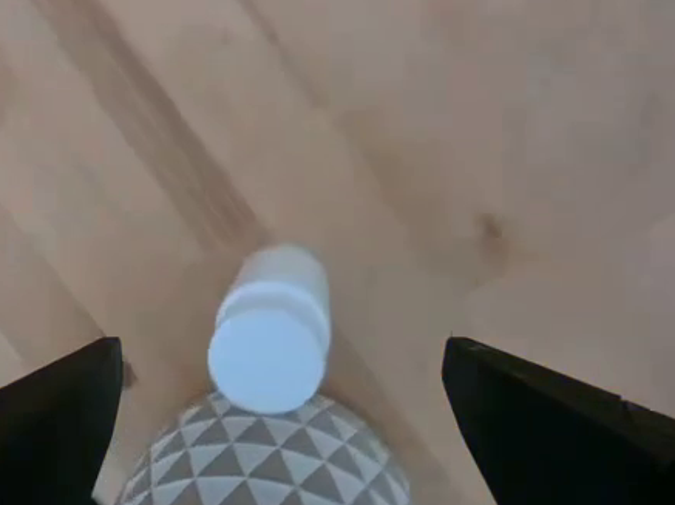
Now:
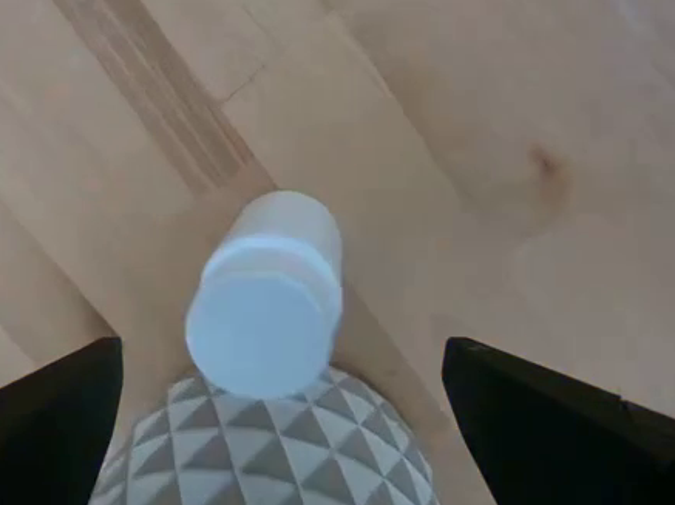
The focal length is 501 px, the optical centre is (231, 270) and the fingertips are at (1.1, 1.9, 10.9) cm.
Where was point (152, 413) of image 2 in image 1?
[166, 434]
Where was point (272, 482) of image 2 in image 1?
[275, 484]
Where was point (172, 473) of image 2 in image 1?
[191, 479]
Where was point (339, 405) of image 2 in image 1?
[327, 426]
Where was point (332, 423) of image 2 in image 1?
[323, 440]
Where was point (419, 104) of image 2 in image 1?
[389, 178]
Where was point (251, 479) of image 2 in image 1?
[257, 482]
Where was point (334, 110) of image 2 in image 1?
[322, 181]
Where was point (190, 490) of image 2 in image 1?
[208, 492]
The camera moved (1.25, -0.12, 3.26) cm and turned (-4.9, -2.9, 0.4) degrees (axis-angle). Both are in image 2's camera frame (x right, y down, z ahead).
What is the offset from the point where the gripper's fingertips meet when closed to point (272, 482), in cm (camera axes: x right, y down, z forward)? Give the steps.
Same point in image 1: (275, 484)
Lens distortion: small
Without the rotation = (275, 484) rotated by (4.9, 2.9, -0.4) degrees = (300, 436)
Parallax in y = 436 - 482 = -46 px
Pixels from centre = 436 - 270 = 166 px
Depth = (focal length * move down - pixels from centre * move ahead) / parallax = (501 * (-0.12) - 166 * 3.26) / (-46) = (-60.12 - 541.16) / (-46) = -601.28 / (-46) = 13.1 cm
Right of the camera = (x - centre x) * depth / focal length = (272 - 231) * 13.1 / 501 = 1.1 cm
Down from the camera = (y - centre y) * depth / focal length = (482 - 270) * 13.1 / 501 = 5.5 cm
From the fingertips = (right, down, depth) - fingertips = (1.1, 5.5, 13.1) - (1.1, 1.9, 10.9) = (0.0, 3.6, 2.2) cm
Would the fingertips close on that exact spot? no
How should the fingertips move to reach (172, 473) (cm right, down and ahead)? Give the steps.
Same point in image 1: (191, 479)
Lens distortion: small
Without the rotation = (191, 479) rotated by (4.9, 2.9, -0.4) degrees = (219, 430)
Parallax in x = 219 - 172 = 47 px
Pixels from centre = 219 - 231 = -12 px
Depth = (focal length * move right - pixels from centre * move ahead) / parallax = (501 * 1.25 - (-12) * 3.26) / 47 = (626.25 - (-39.12)) / 47 = 665.37 / 47 = 14.2 cm
Right of the camera = (x - centre x) * depth / focal length = (172 - 231) * 14.2 / 501 = -1.7 cm
Down from the camera = (y - centre y) * depth / focal length = (473 - 270) * 14.2 / 501 = 5.8 cm
From the fingertips = (right, down, depth) - fingertips = (-1.7, 5.8, 14.2) - (1.1, 1.9, 10.9) = (-2.8, 3.9, 3.3) cm
Would the fingertips close on that exact spot? no
